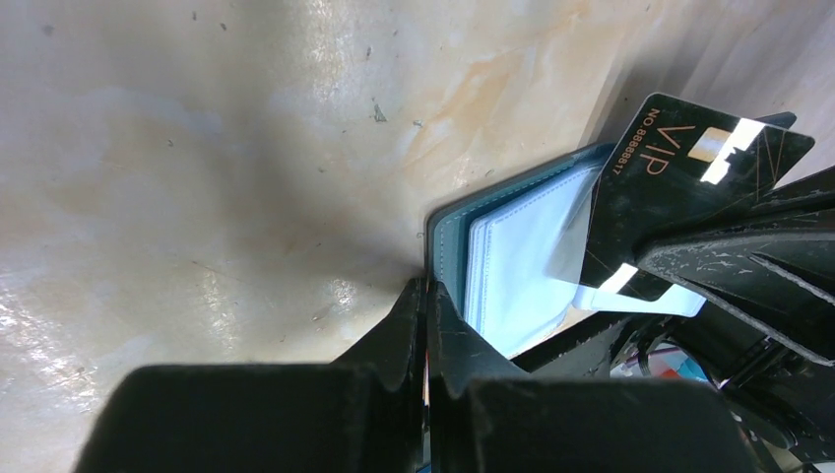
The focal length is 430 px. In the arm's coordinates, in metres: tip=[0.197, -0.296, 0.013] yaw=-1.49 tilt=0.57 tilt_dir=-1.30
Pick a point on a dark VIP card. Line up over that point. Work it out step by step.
Dark VIP card: pixel (700, 160)
Where the gripper would land: (419, 285)
Gap right in the image ≈ 0.089 m
Gap up in the image ≈ 0.040 m
Image right, in the arm's axes = (cos(yaw), sin(yaw)) = (cos(-1.49), sin(-1.49)) = (0.081, -0.997)
Image up, in the arm's axes = (-sin(yaw), cos(yaw)) = (0.997, 0.081)
Move = gap right × image right + gap up × image up = 0.089 × (0.081, -0.997) + 0.040 × (0.997, 0.081) = (0.047, -0.085) m
Target = tip + move = (0.197, -0.296) + (0.047, -0.085) = (0.244, -0.381) m
Length of the move = √(0.047² + (-0.085)²) = 0.097 m
Lined up to begin with (within 0.02 m)? 0.097 ≥ 0.02, so no
